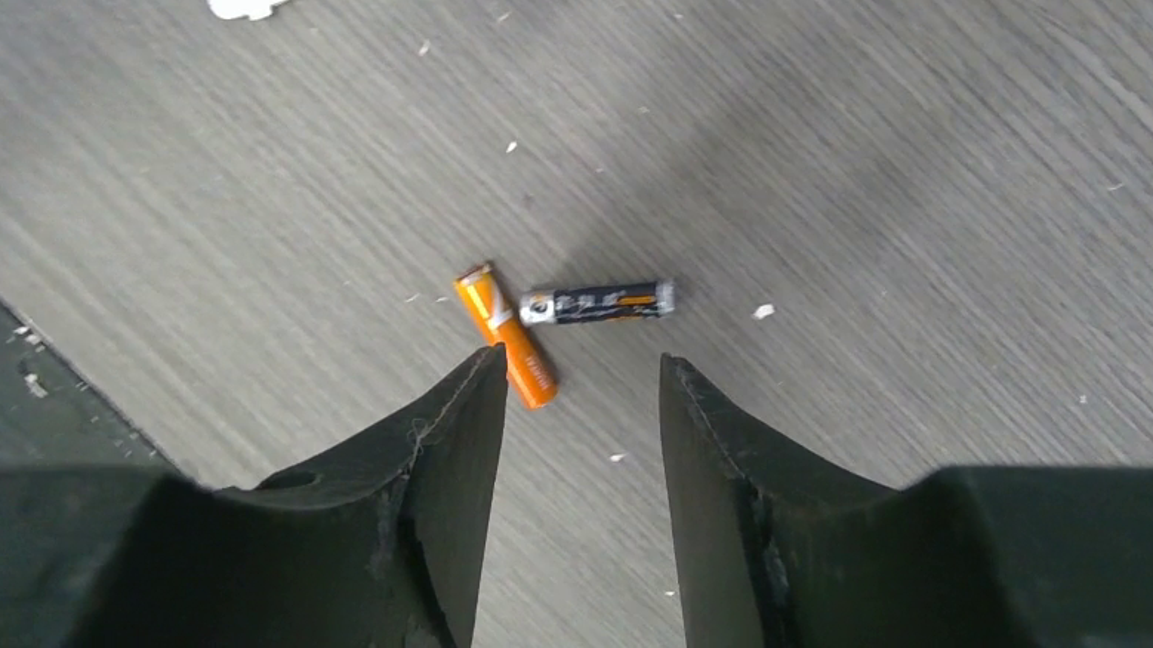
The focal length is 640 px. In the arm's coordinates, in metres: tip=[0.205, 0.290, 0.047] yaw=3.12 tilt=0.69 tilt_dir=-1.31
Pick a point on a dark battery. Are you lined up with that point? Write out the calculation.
Dark battery: at (626, 301)
Where the gripper would land, going straight down: (607, 329)
Offset right in the image ~ 0.007 m
Offset up in the image ~ 0.010 m
Image right, in the arm's axes = (cos(yaw), sin(yaw)) = (cos(3.12), sin(3.12)) = (-1.000, 0.022)
Image up, in the arm's axes = (-sin(yaw), cos(yaw)) = (-0.022, -1.000)
Move = offset right * image right + offset up * image up = 0.007 * (-1.000, 0.022) + 0.010 * (-0.022, -1.000) = (-0.007, -0.010) m
New position = tip + move = (0.205, 0.290) + (-0.007, -0.010) = (0.198, 0.280) m
Length of the move = sqrt((-0.007)**2 + (-0.010)**2) = 0.012 m
Lined up (within 0.02 m)? 0.012 < 0.02, so yes
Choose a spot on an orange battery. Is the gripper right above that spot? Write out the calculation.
Orange battery: at (477, 286)
Where the gripper would land, going straight down: (607, 329)
Offset right in the image ~ -0.035 m
Offset up in the image ~ 0.013 m
Image right, in the arm's axes = (cos(yaw), sin(yaw)) = (cos(3.12), sin(3.12)) = (-1.000, 0.022)
Image up, in the arm's axes = (-sin(yaw), cos(yaw)) = (-0.022, -1.000)
Move = offset right * image right + offset up * image up = -0.035 * (-1.000, 0.022) + 0.013 * (-0.022, -1.000) = (0.035, -0.014) m
New position = tip + move = (0.205, 0.290) + (0.035, -0.014) = (0.240, 0.276) m
Length of the move = sqrt(0.035**2 + (-0.014)**2) = 0.038 m
Lined up (within 0.02 m)? 0.038 >= 0.02, so no
